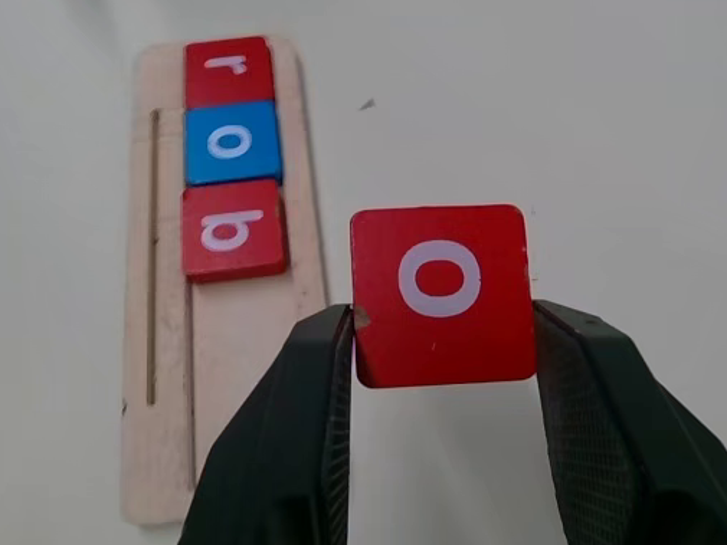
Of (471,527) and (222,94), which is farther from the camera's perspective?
(222,94)

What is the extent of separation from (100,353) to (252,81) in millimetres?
103

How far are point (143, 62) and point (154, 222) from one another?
0.066 metres

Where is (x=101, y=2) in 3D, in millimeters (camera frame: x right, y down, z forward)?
(-101, -105, 220)

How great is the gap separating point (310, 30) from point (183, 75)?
50mm

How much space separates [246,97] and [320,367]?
0.476ft

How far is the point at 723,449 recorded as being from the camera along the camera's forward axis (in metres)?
0.062

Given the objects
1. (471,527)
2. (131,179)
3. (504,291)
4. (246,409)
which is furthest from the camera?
(131,179)

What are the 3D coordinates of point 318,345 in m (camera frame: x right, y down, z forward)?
(-0.006, 0.010, 0.081)

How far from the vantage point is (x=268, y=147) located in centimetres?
18.8

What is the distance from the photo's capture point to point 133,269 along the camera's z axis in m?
0.176

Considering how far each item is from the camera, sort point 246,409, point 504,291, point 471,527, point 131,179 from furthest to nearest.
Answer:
1. point 131,179
2. point 471,527
3. point 504,291
4. point 246,409

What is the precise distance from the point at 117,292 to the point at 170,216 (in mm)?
29

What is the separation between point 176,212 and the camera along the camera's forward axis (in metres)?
0.183

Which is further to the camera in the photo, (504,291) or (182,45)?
(182,45)

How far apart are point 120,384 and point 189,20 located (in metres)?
0.139

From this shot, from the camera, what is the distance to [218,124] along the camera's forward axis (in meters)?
0.191

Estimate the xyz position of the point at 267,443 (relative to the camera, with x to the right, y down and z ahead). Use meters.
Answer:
(-0.011, 0.020, 0.065)

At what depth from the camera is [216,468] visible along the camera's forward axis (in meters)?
0.064

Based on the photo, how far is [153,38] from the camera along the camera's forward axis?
0.213 meters

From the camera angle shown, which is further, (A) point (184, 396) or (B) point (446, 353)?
(A) point (184, 396)

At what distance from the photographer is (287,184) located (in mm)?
185

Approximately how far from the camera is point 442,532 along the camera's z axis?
13.5 centimetres
